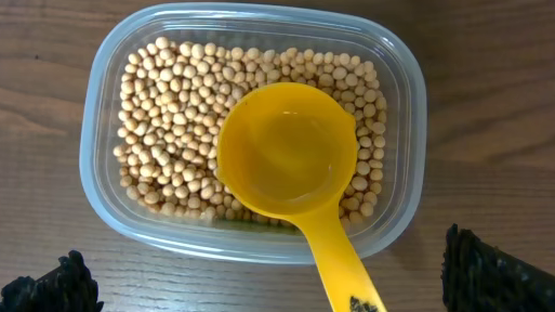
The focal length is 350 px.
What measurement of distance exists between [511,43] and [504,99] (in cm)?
3.9

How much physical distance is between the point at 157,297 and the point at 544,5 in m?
0.327

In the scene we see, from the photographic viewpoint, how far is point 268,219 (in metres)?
0.183

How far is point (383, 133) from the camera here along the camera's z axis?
7.25 inches

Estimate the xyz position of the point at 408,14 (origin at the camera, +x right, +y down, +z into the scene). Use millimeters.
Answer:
(90, -97, 245)

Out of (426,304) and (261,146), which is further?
(426,304)

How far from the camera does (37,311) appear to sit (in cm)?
6.9

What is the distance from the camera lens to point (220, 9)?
16.5 centimetres

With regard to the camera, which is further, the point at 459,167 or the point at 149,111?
the point at 459,167

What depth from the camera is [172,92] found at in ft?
0.601

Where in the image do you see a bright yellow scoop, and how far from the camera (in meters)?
(291,159), 0.181 meters

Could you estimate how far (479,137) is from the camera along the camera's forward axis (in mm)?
240

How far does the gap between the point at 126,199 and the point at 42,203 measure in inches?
4.04

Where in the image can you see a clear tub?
(409, 100)

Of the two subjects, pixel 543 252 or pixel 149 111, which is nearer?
pixel 149 111

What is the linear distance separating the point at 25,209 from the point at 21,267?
0.126 feet

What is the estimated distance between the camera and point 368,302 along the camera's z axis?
5.94 inches

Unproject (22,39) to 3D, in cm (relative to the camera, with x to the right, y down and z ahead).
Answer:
(-18.2, -8.3, 23.6)

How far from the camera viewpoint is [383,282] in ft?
0.757
